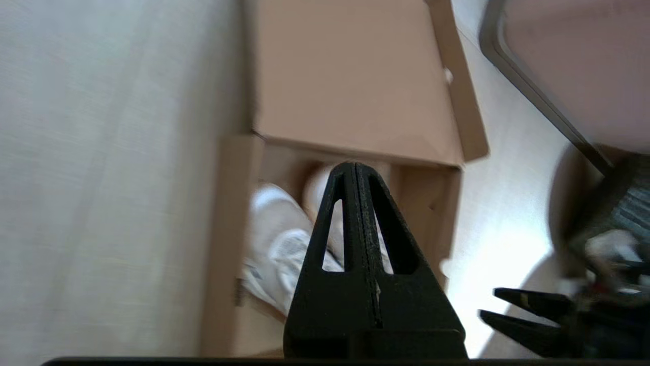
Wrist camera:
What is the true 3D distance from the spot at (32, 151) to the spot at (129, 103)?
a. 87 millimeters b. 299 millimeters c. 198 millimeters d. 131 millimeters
a.

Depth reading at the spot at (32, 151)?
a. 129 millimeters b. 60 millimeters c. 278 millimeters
c.

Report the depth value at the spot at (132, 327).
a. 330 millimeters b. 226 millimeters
a.

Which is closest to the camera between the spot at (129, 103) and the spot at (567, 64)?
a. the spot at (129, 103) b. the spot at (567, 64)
a.

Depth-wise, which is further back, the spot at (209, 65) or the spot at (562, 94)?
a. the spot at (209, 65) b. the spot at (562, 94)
b.

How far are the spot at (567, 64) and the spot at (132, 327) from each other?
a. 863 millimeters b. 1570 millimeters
a.

